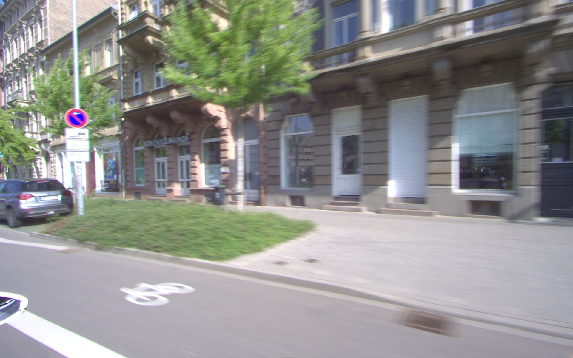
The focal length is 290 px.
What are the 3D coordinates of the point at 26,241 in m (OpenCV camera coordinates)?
(-6.98, 1.46, 7.87)

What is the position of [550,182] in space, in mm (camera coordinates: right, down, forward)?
(7696, -65, 8546)

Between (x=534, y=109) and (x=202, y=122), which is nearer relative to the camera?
(x=534, y=109)

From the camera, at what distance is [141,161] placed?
2014cm

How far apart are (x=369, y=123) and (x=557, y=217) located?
6112 mm

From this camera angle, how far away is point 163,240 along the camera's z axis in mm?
6336

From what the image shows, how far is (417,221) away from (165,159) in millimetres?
14739

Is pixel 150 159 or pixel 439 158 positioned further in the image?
pixel 150 159

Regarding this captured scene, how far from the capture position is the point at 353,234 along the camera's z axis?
735 centimetres

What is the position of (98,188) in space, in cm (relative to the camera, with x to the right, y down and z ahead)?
(-1422, 27, 2218)

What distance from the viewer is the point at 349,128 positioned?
11.5m

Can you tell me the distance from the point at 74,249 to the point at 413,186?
10068 millimetres

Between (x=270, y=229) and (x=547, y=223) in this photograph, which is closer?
(x=270, y=229)

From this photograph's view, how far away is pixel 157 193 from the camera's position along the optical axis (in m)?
17.9

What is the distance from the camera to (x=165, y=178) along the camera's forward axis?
17.9m

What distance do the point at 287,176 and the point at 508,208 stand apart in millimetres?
8089

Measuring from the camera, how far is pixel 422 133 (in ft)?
32.7

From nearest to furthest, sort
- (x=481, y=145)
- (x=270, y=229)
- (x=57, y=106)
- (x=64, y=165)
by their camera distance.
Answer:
1. (x=270, y=229)
2. (x=481, y=145)
3. (x=57, y=106)
4. (x=64, y=165)

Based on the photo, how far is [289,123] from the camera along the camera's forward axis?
12883 mm

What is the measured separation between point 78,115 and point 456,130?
39.3ft

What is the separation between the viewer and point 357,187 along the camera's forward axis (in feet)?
37.5

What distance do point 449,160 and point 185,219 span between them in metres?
8.05

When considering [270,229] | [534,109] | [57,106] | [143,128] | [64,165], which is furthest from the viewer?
[64,165]
